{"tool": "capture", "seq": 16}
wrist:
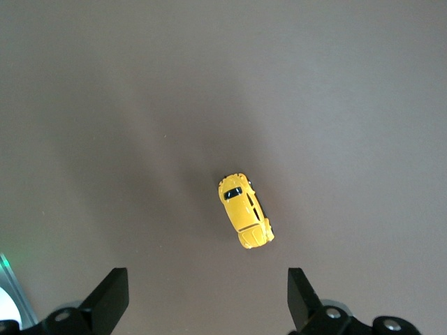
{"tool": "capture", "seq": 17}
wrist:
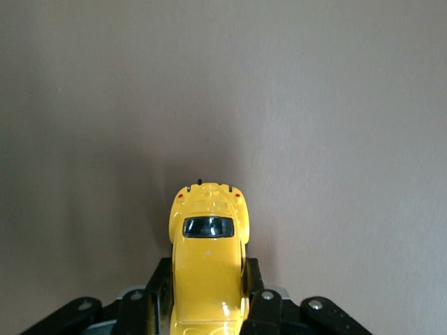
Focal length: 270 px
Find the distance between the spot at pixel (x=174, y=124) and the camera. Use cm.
16.5 cm.

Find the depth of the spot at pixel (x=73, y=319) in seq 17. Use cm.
9.9 cm.

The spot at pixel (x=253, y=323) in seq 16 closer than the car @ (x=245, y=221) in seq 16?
Nope.

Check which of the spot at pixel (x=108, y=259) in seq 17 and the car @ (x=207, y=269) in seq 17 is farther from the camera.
The spot at pixel (x=108, y=259) in seq 17.

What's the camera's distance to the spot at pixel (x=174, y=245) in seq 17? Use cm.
13.9 cm.

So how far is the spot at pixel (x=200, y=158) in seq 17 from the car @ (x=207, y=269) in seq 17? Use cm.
6.5 cm.

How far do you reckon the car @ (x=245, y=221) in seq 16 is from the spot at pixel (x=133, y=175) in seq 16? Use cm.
18.9 cm.

